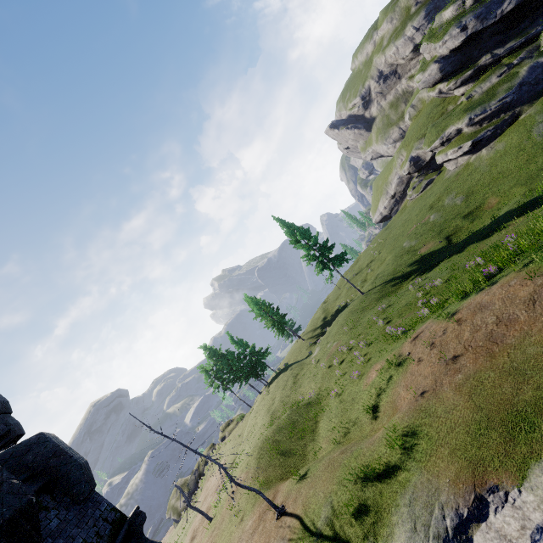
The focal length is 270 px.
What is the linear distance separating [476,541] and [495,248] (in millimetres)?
18409

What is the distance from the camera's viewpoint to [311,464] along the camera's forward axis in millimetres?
14656

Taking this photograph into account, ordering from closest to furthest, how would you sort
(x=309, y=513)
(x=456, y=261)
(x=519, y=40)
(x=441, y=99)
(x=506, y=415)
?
(x=506, y=415) < (x=309, y=513) < (x=456, y=261) < (x=519, y=40) < (x=441, y=99)

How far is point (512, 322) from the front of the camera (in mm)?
10125

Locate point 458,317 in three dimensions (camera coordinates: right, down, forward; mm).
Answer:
(8764, 2166, 12719)

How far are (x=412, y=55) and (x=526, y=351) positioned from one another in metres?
69.5

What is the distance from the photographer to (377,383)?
51.0 feet

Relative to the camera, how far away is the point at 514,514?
6602mm

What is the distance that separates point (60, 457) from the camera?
6.43m

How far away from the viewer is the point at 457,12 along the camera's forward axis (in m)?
33.9

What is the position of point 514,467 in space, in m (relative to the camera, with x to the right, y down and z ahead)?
(6.51, 5.26, 7.27)

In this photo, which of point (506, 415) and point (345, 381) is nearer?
point (506, 415)

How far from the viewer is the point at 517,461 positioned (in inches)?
288

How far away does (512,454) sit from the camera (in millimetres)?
7520

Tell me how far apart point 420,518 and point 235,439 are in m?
40.3

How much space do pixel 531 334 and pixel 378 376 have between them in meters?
8.12

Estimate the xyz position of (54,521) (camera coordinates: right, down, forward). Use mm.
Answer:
(-4385, 5055, 5492)

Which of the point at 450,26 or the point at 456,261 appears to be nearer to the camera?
the point at 456,261

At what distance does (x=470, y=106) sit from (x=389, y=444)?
4302 cm

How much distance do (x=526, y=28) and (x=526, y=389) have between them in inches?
1805

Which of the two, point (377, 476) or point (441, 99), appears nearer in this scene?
point (377, 476)

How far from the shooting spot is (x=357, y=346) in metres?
23.7

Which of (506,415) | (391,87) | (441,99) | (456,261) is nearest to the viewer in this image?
(506,415)
